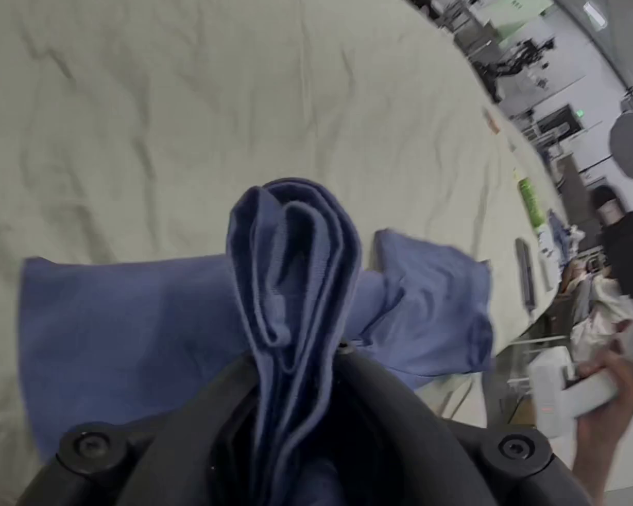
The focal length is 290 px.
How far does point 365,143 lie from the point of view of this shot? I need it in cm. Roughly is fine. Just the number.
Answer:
34
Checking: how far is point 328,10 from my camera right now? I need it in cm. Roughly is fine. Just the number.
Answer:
39
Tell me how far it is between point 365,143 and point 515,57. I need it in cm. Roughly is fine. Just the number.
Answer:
478
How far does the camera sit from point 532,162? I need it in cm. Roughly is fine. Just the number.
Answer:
189
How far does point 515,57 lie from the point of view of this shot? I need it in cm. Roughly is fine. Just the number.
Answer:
300
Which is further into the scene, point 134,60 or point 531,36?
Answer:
point 531,36
